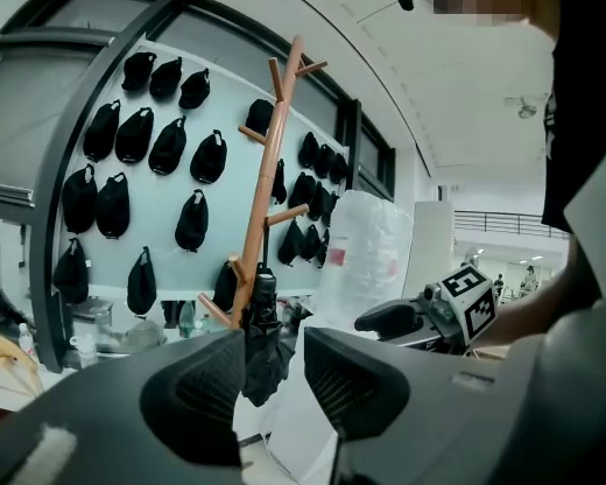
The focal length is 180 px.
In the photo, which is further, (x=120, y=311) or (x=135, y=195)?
(x=120, y=311)

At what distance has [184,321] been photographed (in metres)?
0.816

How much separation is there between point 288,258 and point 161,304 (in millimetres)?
781

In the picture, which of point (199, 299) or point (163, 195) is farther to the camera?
point (163, 195)

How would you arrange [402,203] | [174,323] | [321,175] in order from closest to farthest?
[174,323]
[321,175]
[402,203]

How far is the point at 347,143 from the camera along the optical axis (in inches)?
56.57

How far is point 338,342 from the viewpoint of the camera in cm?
8.3

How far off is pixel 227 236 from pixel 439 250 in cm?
196.3

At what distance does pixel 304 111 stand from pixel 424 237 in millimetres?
1697

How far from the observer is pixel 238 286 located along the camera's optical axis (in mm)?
312

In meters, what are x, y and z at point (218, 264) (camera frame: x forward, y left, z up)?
(0.813, 0.421, -0.110)

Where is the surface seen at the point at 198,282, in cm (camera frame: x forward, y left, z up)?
(74.8, 50.0, -19.8)

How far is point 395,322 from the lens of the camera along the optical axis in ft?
0.885

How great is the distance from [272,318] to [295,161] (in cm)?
103.3

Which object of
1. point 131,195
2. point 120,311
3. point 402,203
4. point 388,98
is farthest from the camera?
point 402,203

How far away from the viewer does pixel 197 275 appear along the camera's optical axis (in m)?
0.743

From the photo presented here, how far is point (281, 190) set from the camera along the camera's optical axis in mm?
937

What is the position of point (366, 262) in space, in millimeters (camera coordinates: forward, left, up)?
(543, -199, -63)

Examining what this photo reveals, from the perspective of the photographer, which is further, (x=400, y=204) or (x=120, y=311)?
(x=400, y=204)

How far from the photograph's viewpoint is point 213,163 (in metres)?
0.685

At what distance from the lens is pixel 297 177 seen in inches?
43.64

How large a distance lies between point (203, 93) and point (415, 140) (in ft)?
8.086

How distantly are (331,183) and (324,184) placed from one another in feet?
0.278
